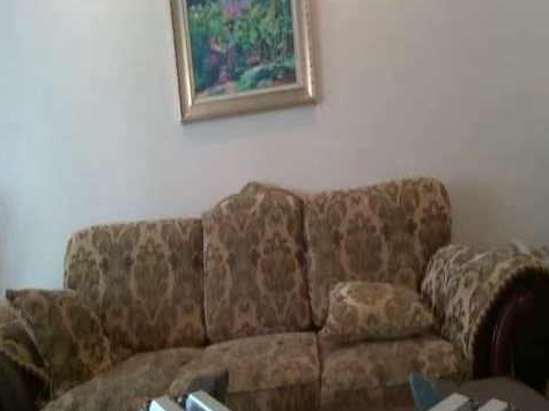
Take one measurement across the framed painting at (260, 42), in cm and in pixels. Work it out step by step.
True size ≈ 78.8 cm
Edges: (174, 48), (311, 39)
Size in pixels = √((311 - 174)² + (48 - 39)²) = 137 px
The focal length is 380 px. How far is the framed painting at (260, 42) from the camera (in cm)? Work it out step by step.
Distance = focal length × true size / size in pixels = 380 × 78.8 / 137 = 218.6 cm
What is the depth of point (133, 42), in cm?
217.7
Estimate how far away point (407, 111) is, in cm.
214.9
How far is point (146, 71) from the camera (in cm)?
218.5
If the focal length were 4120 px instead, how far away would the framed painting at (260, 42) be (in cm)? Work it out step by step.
Distance = focal length × true size / size in pixels = 4120 × 78.8 / 137 = 2369.8 cm
